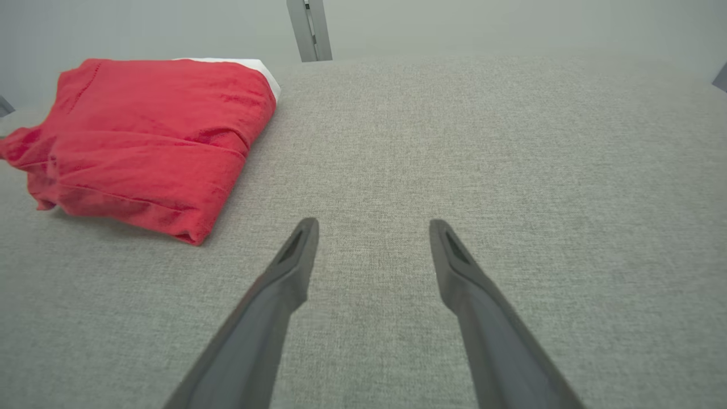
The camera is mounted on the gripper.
Q1. From the camera, how far is pixel (389, 345)? Tell me briefly.
A1. Around 124 mm.

Q2. the depth at pixel (88, 326)? Tell me briefly.
A2. Pixel (88, 326) sits about 146 mm away.

Q3. Which of the two, pixel (300, 145) or pixel (344, 225), is further from the camera? Tell me briefly.
A3. Pixel (300, 145) is the farther one.

Q4. distance from camera to pixel (268, 137)? Tell me briefly.
A4. Estimated at 234 mm.

